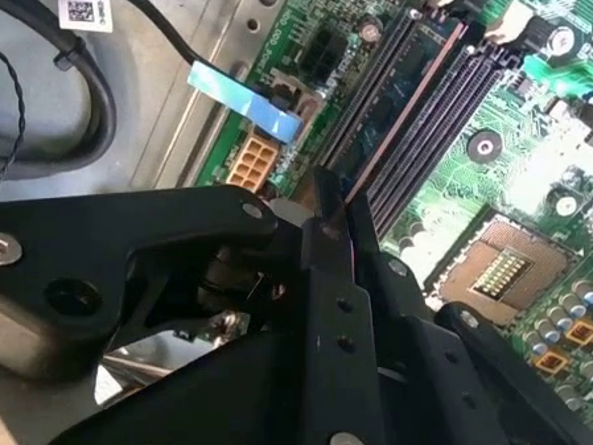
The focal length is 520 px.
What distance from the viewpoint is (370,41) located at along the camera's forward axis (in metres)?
0.155

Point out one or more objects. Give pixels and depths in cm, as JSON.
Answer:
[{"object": "thin dark ram stick", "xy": [400, 101], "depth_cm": 15.9}]

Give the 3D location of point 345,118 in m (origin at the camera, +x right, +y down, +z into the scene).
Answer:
(0.015, -0.033, 0.163)

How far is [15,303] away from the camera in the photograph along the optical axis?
0.064 meters

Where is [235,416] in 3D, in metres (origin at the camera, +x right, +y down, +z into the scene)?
(-0.008, 0.026, 0.071)

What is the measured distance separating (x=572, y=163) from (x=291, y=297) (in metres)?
0.127

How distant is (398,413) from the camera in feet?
0.265

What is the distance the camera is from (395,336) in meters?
0.098

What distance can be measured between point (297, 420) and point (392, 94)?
11.6cm

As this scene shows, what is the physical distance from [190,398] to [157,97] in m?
0.133

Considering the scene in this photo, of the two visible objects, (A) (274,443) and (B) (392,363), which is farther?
(B) (392,363)

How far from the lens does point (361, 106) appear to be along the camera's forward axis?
16.0cm

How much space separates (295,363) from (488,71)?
0.384 feet

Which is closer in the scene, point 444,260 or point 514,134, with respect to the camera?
point 514,134

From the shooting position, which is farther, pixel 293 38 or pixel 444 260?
pixel 444 260

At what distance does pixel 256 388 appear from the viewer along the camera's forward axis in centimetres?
7.7

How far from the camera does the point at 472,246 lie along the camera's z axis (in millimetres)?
191

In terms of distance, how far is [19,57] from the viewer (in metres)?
0.174
